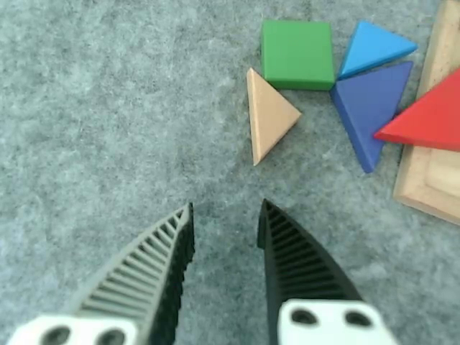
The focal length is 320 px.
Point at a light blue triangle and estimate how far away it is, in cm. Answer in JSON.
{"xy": [373, 47], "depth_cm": 16.8}
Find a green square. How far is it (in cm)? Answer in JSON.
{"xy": [296, 54], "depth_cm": 16.2}
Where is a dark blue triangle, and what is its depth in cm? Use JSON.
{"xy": [370, 105], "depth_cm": 16.1}
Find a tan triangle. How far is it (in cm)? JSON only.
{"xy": [267, 115], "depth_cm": 15.3}
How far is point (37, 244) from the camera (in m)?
0.138
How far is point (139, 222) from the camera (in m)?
0.145
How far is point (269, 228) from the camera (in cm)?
11.5
